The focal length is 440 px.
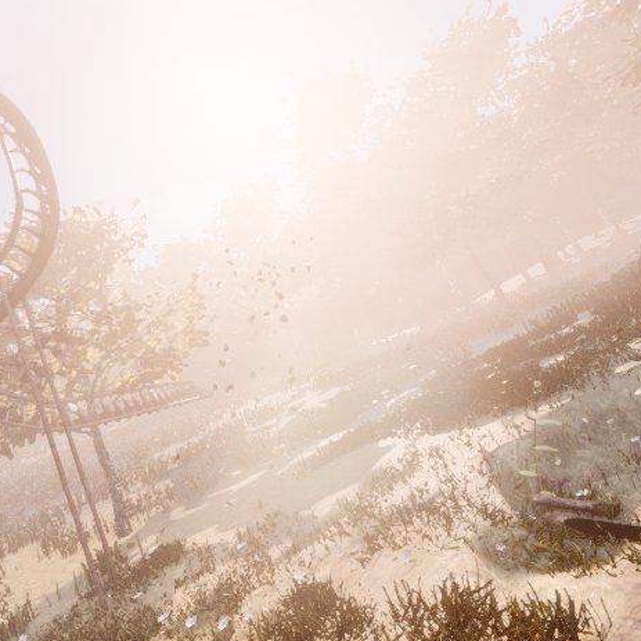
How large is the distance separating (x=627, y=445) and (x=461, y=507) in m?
3.77

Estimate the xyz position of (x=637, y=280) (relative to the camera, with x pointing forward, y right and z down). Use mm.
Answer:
(28312, 18866, -2620)

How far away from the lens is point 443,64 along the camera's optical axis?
5371cm

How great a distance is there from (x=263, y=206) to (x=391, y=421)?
43.7 meters

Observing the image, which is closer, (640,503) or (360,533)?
(640,503)

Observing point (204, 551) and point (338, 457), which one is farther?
point (338, 457)

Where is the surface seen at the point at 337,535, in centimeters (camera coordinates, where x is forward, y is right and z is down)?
(1139, 33, 513)

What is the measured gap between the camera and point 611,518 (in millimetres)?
7761

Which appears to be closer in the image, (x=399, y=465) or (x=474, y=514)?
(x=474, y=514)

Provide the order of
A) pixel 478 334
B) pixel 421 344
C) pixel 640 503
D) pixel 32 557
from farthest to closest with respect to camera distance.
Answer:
1. pixel 421 344
2. pixel 478 334
3. pixel 32 557
4. pixel 640 503

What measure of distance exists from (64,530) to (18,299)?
21.4 m

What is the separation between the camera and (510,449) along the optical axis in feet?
35.1

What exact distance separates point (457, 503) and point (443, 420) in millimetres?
6878

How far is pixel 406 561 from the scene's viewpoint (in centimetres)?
902

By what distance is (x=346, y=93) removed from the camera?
6135 centimetres

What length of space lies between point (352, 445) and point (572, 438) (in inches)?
411

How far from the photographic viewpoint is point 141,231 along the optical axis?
30626 mm

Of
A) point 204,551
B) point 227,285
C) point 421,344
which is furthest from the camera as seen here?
point 227,285

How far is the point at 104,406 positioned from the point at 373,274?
146ft

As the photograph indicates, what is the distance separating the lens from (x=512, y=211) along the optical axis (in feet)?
181

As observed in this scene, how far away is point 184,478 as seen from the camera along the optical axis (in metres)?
32.0

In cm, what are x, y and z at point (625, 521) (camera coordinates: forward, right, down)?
(767, 467, 305)

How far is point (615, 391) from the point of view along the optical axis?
35.8 feet
